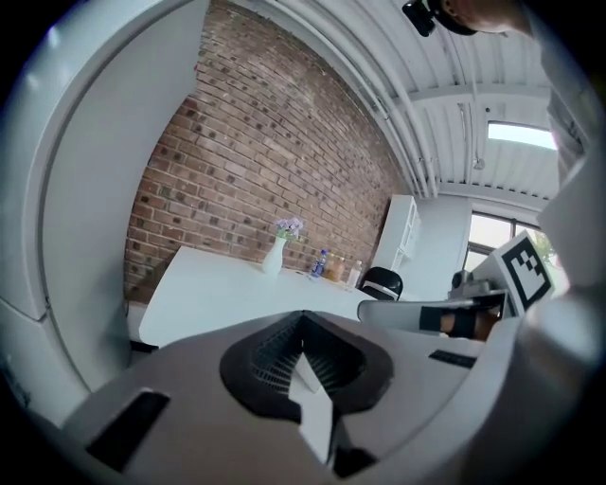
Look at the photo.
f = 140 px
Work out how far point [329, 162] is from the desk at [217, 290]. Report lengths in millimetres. ~1091 mm
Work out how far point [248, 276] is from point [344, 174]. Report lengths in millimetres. ~1070 mm
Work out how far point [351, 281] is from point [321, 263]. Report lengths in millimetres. ~250 mm
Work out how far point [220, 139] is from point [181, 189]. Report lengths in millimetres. ~319 mm
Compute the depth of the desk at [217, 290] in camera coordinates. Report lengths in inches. ~15.6 in
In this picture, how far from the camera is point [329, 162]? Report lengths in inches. ~39.9 in
